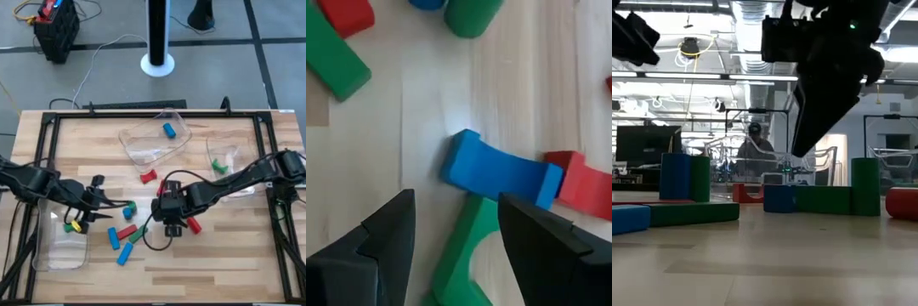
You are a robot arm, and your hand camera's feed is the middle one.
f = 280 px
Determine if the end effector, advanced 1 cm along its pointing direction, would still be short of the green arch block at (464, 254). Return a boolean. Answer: true
